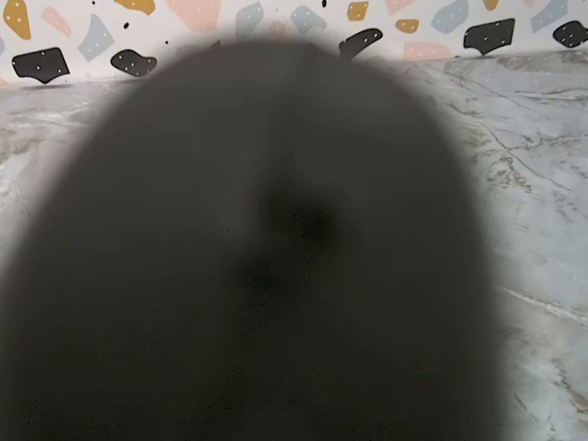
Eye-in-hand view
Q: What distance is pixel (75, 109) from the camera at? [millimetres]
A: 471
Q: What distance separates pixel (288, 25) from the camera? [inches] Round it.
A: 23
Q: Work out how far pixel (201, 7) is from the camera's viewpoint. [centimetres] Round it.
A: 54
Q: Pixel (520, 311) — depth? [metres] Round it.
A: 0.36
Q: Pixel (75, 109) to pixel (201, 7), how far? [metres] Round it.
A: 0.17
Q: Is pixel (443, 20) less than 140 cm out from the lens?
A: yes
